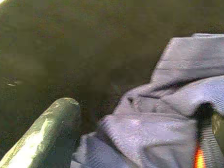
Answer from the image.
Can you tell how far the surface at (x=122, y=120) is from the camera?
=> 12.0 cm.
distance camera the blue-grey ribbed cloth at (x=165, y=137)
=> 10.2 cm.
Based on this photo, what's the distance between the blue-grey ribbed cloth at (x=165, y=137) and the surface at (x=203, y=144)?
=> 2.1 cm.
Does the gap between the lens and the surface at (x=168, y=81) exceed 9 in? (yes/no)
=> No.
